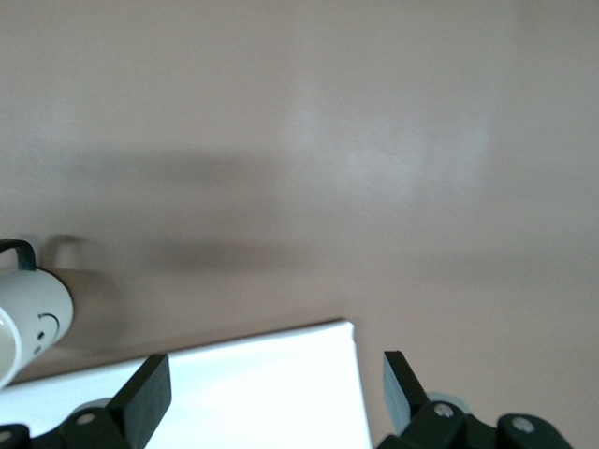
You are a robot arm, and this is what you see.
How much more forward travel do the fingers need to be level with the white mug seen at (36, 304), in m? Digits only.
0.164
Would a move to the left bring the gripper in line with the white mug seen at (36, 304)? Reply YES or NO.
YES
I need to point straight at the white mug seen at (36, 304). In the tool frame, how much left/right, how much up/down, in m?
0.231 left / 0.031 down
